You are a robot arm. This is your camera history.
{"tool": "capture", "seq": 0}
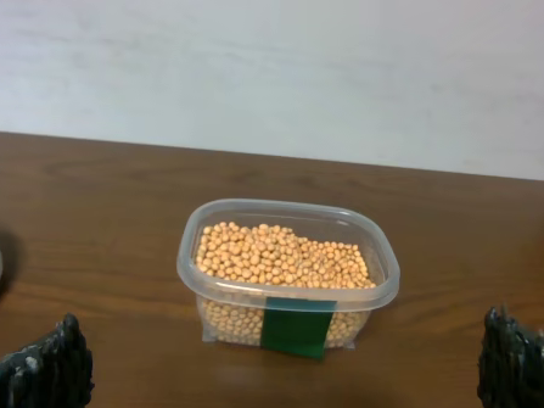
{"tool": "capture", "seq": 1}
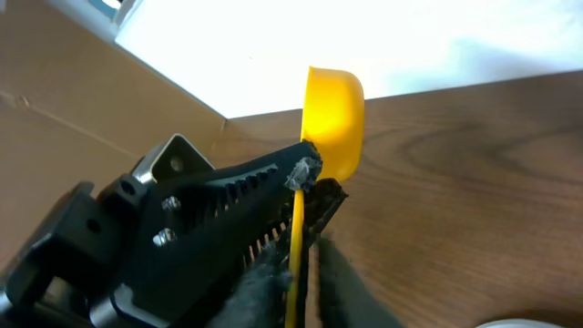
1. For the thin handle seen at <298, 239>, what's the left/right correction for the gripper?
right 0.3 cm
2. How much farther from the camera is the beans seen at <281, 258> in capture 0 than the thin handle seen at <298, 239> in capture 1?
21.0 cm
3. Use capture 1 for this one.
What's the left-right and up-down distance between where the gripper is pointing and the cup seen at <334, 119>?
right 2.1 cm, then up 3.3 cm
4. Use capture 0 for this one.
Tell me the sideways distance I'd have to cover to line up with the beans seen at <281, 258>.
right 0.2 cm
